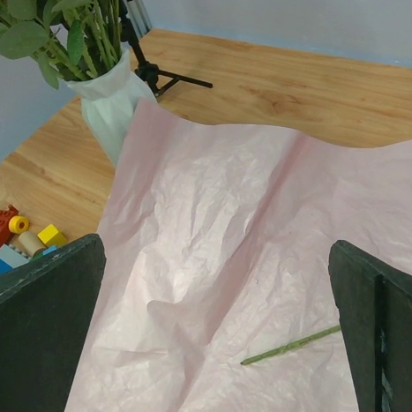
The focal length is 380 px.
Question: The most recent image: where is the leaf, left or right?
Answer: Left.

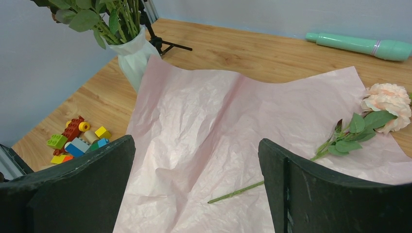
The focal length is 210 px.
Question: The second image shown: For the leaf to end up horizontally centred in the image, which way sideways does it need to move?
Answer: Right.

